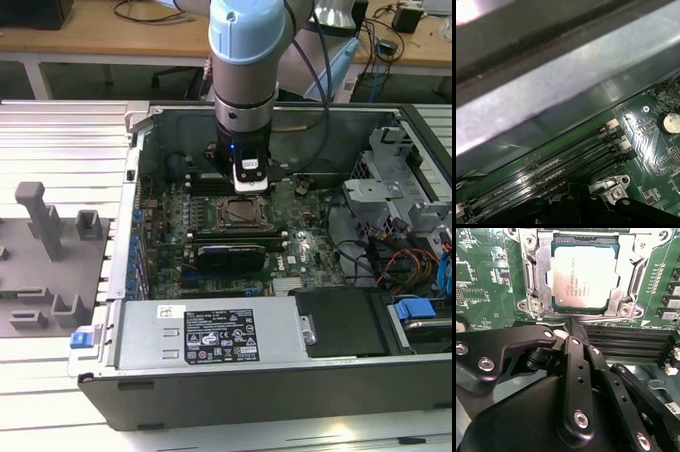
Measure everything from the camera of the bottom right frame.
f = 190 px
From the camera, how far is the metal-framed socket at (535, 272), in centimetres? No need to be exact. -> Maybe 13 cm.
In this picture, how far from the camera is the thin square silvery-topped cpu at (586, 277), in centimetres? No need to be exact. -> Roughly 13 cm from the viewpoint.
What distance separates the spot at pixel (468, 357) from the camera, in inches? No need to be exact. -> 3 in.
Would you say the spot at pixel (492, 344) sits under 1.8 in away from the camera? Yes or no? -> No
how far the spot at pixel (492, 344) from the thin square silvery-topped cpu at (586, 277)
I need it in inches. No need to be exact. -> Somewhere around 3 in.
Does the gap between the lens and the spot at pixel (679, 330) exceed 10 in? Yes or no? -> No
